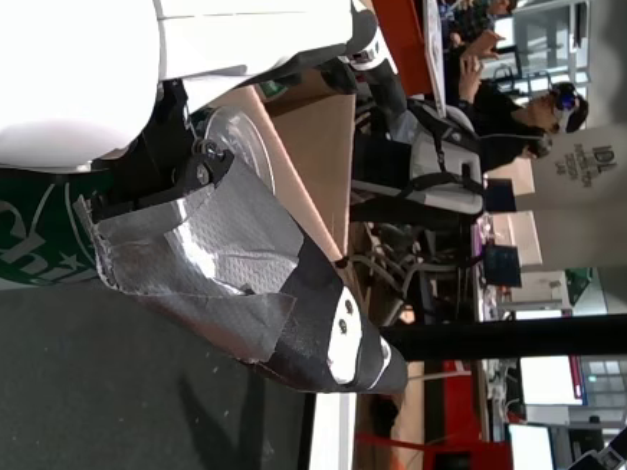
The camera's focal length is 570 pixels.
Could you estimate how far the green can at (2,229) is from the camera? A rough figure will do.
18 cm
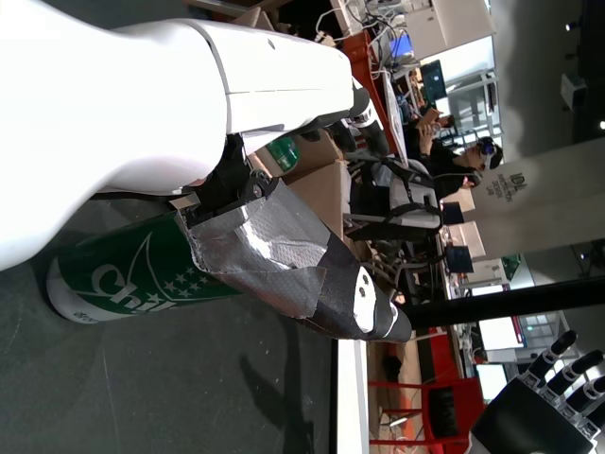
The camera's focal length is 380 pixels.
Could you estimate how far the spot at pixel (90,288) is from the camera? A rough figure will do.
20 cm
